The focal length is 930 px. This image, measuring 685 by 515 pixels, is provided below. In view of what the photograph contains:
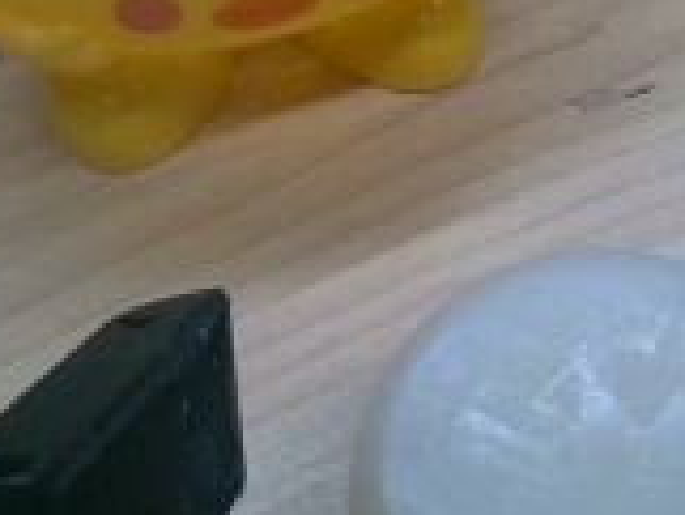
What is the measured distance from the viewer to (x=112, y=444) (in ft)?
0.236

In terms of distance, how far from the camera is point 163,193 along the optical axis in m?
0.186

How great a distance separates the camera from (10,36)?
6.18 inches

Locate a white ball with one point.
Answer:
(614,504)

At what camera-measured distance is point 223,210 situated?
0.182 meters

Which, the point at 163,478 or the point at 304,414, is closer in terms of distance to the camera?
the point at 163,478

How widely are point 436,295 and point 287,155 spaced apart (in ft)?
0.147

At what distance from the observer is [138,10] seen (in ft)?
0.497

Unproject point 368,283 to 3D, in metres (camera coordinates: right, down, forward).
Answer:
(0.005, 0.005, 0.169)

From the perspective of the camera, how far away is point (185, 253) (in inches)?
6.98

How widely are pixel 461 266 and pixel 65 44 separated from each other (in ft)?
0.245

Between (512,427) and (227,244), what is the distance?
8.3cm

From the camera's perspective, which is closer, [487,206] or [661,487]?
[661,487]

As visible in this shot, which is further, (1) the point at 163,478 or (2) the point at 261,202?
(2) the point at 261,202

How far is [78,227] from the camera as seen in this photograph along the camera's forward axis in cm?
18.4

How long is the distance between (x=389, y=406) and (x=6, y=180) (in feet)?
0.360

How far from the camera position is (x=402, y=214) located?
0.176m

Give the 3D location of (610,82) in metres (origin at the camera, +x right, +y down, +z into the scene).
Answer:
(0.057, -0.037, 0.190)
